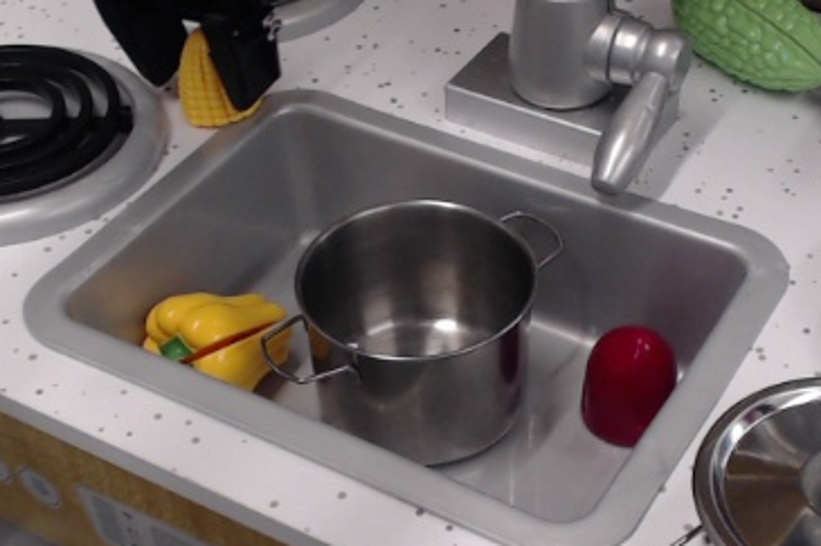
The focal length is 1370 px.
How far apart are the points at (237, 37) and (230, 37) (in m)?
0.004
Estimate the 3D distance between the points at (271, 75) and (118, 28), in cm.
6.8
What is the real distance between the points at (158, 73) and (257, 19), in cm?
8.4
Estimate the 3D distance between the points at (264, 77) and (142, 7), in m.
0.060
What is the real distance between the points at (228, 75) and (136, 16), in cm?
5.4
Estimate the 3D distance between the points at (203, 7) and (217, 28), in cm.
1.8
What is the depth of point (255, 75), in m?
0.584
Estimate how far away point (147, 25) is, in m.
0.594
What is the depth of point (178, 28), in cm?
61.1
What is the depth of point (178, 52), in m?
0.616
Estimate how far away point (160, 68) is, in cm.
61.0
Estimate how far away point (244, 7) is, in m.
0.550
